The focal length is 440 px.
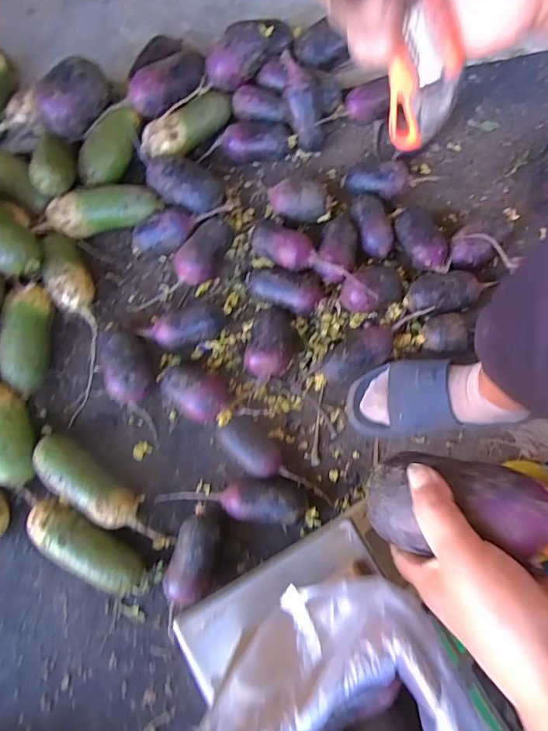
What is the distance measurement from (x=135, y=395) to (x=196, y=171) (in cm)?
35.4

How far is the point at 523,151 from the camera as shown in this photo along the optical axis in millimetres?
731

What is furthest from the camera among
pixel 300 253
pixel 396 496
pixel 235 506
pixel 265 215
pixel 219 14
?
pixel 219 14

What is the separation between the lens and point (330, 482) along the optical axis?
61.7 centimetres

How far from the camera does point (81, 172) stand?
69.9 centimetres

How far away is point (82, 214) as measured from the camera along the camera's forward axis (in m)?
0.682

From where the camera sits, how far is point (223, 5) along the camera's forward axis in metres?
0.847

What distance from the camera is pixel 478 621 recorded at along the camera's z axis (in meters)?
0.209

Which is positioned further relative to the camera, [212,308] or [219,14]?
[219,14]

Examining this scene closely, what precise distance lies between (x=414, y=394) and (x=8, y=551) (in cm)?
60.1

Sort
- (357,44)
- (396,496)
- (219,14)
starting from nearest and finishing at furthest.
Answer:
(357,44)
(396,496)
(219,14)

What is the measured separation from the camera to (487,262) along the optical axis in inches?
26.29

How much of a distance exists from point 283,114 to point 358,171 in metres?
0.159

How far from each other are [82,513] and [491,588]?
533 millimetres

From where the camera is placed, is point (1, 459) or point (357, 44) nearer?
point (357, 44)

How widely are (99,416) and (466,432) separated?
1.804ft

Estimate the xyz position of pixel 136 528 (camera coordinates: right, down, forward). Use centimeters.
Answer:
(-18.7, 22.2, 59.5)

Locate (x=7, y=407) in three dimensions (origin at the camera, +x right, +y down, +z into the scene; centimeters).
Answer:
(-36.4, 5.8, 60.8)

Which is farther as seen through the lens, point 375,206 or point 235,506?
point 375,206

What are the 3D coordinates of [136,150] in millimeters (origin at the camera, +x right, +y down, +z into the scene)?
(-223, -350, 726)

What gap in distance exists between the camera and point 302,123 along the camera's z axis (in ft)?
2.300

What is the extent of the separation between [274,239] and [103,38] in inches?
21.63

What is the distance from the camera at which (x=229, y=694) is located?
0.270 metres
